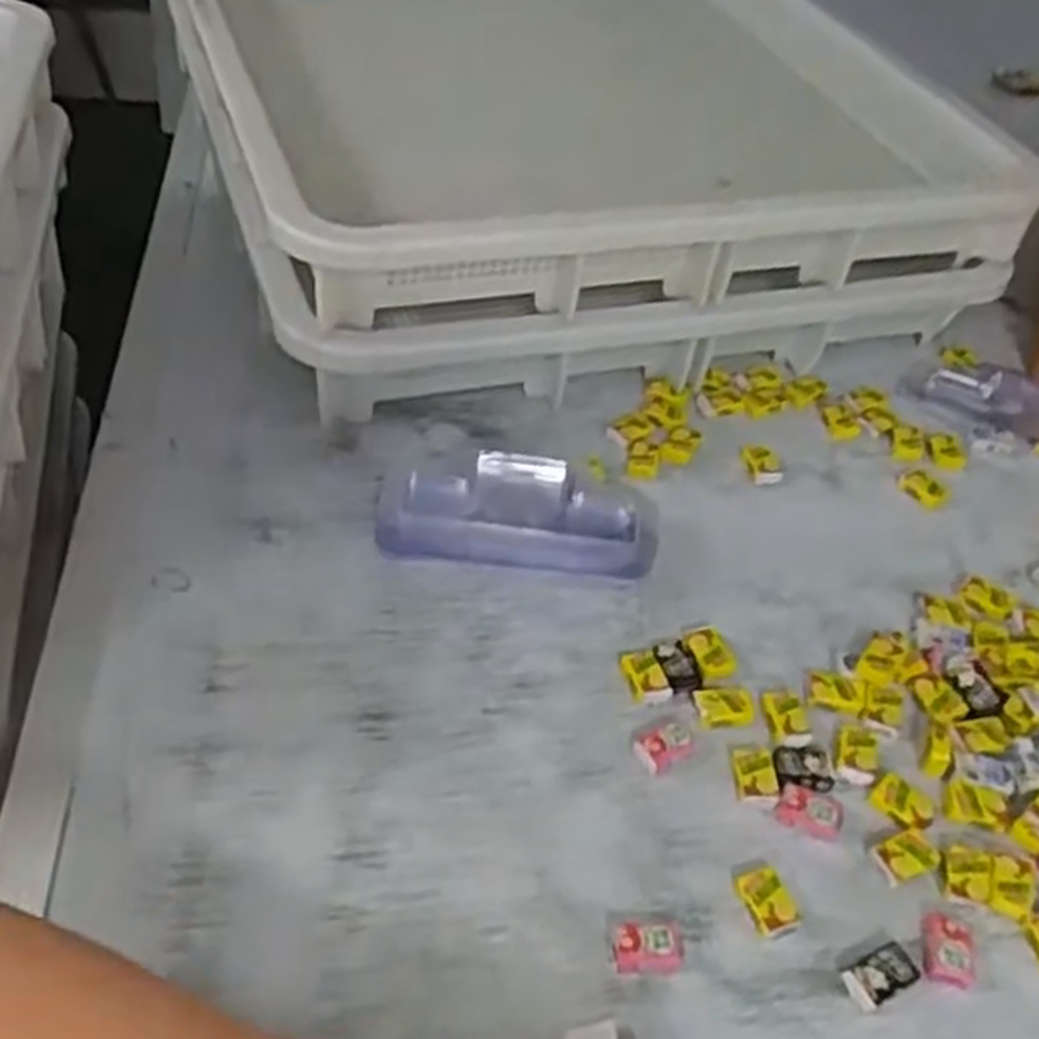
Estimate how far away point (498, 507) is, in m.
0.561
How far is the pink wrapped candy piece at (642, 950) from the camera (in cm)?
41.7
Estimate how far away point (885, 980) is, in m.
0.414
